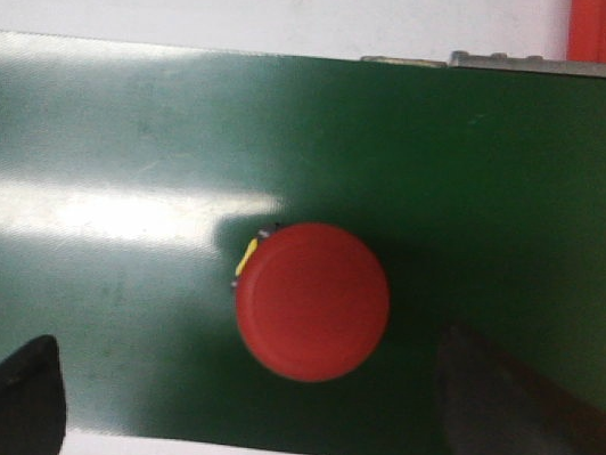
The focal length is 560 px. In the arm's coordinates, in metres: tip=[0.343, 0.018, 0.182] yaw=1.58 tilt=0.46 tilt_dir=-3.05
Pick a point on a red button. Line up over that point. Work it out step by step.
Red button: at (312, 297)
Spot straight below the gripper: (262, 356)
Error right in the picture ≈ 0.013 m
Error up in the picture ≈ 0.015 m
Picture right, in the arm's axes = (cos(yaw), sin(yaw)) = (cos(1.58), sin(1.58)) = (-0.009, 1.000)
Picture up, in the arm's axes = (-sin(yaw), cos(yaw)) = (-1.000, -0.009)
Move = error right * picture right + error up * picture up = 0.013 * (-0.009, 1.000) + 0.015 * (-1.000, -0.009) = (-0.015, 0.013) m
Target = tip + move = (0.343, 0.018) + (-0.015, 0.013) = (0.328, 0.031) m
Length of the move = sqrt((-0.015)^2 + 0.013^2) = 0.01985 m
Lined up before the move (within 0.02 m)? 0.01985 < 0.02, so yes
